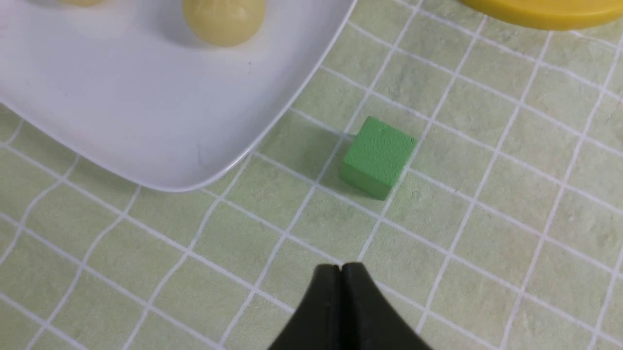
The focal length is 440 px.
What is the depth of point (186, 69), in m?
0.31
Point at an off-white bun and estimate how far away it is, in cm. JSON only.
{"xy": [224, 21], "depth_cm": 28.8}
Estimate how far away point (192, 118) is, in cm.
30.2
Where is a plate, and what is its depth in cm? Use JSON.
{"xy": [158, 102], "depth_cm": 30.5}
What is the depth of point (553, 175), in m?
0.30
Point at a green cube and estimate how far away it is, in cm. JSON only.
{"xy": [381, 147], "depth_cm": 26.5}
